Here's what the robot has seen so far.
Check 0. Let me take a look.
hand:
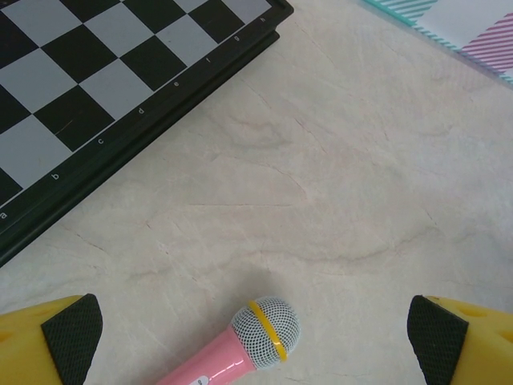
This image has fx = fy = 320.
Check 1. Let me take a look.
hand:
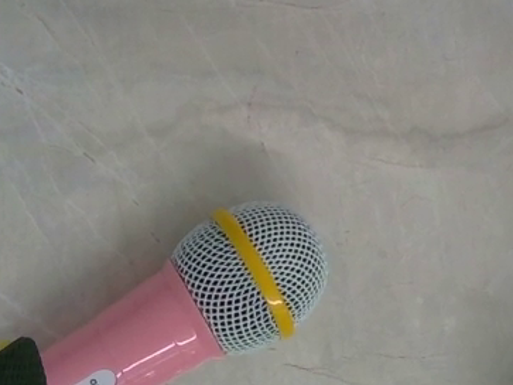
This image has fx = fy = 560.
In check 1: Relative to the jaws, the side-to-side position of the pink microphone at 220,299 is 2.9 cm left.
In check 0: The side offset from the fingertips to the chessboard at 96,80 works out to 12.3 cm left.
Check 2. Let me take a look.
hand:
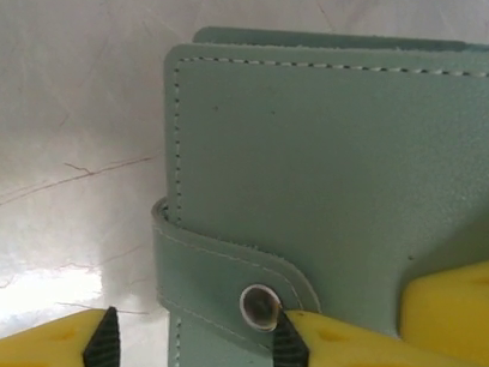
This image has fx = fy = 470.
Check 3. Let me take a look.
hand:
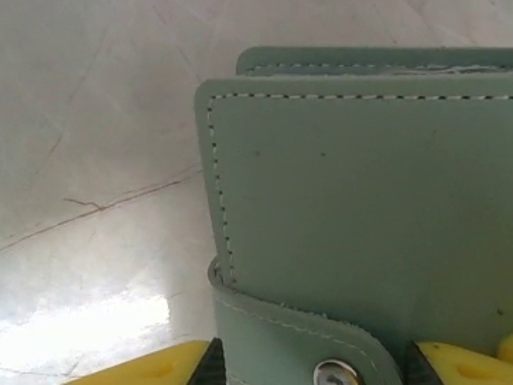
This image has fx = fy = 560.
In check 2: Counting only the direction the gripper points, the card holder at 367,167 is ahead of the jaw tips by 0.8 cm.
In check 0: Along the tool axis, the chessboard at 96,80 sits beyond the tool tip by 19.2 cm.
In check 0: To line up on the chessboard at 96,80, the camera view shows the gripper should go up.
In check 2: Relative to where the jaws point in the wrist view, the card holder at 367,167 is 3.3 cm up.
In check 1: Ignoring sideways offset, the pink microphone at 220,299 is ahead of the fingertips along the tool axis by 7.2 cm.
